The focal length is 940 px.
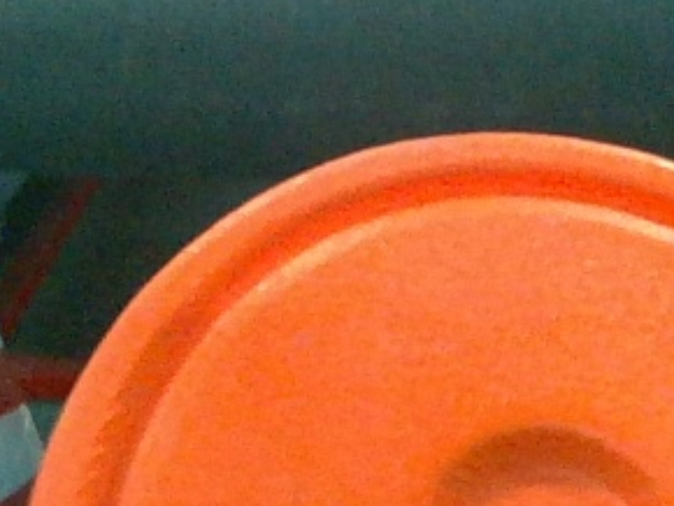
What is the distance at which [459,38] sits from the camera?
0.945 ft

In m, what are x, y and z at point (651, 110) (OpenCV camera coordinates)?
(0.098, -0.044, 0.295)

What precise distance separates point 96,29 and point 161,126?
34 mm

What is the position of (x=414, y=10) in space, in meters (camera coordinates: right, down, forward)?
(0.023, -0.072, 0.285)

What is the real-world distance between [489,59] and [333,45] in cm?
4.8

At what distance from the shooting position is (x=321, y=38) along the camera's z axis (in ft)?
0.938

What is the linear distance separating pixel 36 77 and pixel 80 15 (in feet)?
0.078

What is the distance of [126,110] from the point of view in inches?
11.45

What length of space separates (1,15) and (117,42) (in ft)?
0.115

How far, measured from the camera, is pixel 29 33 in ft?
0.929

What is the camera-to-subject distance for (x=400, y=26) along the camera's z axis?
0.286m

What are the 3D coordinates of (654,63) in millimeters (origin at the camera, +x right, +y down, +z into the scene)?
(97, -58, 290)

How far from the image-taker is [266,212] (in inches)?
2.76

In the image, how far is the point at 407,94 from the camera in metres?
0.295

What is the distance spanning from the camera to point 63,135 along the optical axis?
0.973 feet

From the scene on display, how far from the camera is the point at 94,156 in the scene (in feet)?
0.985

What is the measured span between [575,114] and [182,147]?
0.123 meters
